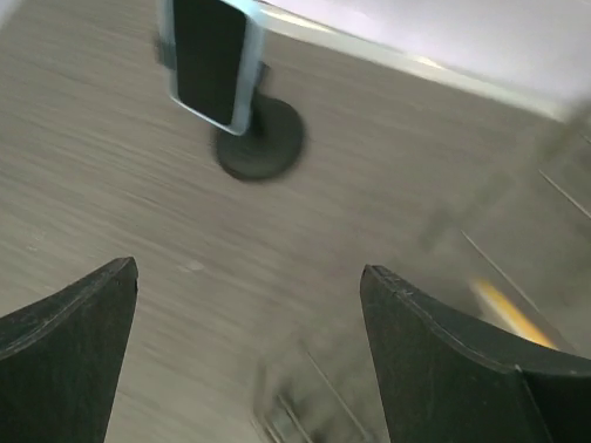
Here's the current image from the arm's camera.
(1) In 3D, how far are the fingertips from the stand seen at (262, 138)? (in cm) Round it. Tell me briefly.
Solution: That's about 40 centimetres.
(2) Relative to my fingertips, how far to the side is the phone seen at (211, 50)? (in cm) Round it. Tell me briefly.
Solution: Should be 3 centimetres to the left.
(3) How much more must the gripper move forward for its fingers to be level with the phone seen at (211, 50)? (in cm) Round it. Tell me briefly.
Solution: 27 centimetres in the pointing direction.
